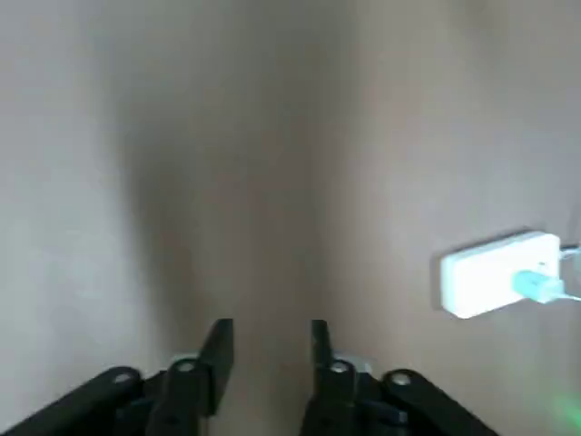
Of the spot at <394, 293> and the spot at <45, 308>, the more remote from the camera is the spot at <394, 293>.
Of the spot at <154, 247> and the spot at <319, 301>, the one in front from the camera's view is the spot at <154, 247>.
Looking through the camera, the spot at <286, 232> is about 416 mm away.
The picture puts the spot at <493, 232> at a depth of 511 mm.
The spot at <515, 401> has a depth from the camera of 588 mm.
